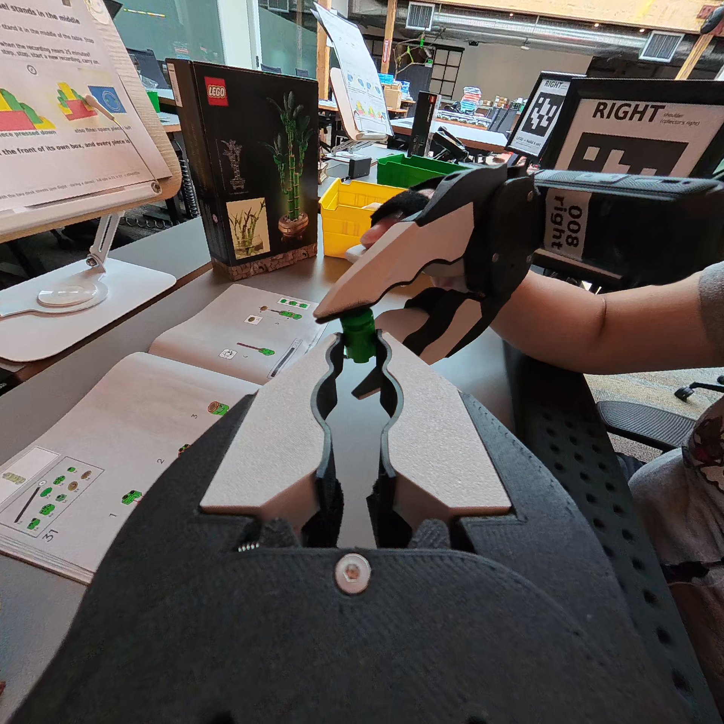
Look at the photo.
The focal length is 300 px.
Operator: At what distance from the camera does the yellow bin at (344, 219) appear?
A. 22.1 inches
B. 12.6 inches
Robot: A.
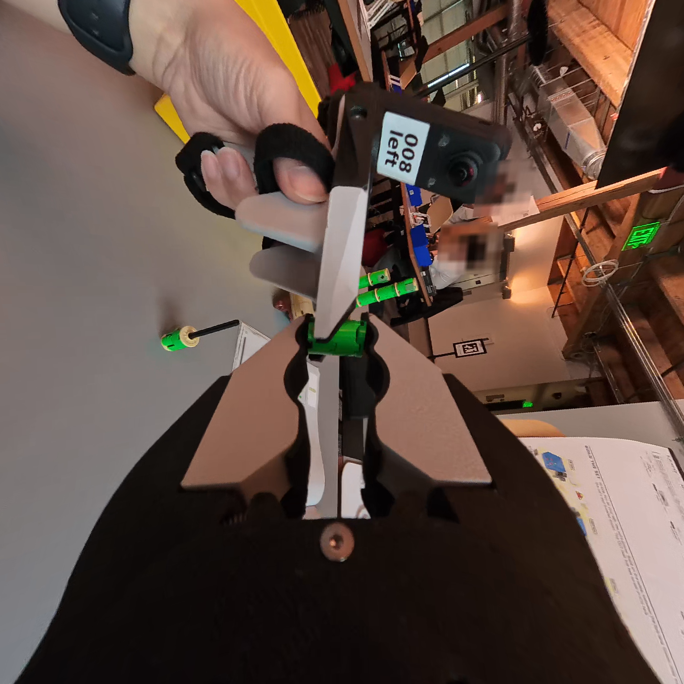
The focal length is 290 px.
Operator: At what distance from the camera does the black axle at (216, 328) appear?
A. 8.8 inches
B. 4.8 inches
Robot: A.
